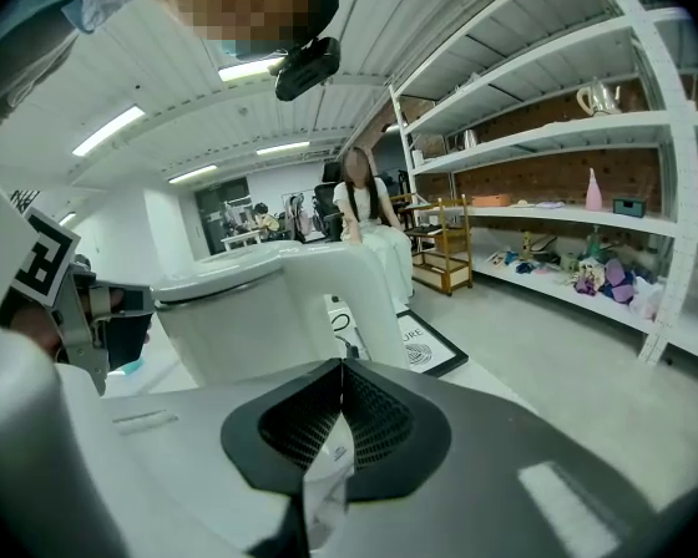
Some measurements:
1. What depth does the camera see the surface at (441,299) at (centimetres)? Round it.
around 127 centimetres
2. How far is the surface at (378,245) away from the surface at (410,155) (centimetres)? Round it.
around 117 centimetres
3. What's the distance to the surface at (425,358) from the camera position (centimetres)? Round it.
around 31 centimetres
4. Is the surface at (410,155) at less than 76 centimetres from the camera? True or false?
false
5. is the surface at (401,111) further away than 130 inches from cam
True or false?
false
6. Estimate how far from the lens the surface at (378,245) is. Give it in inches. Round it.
around 44 inches
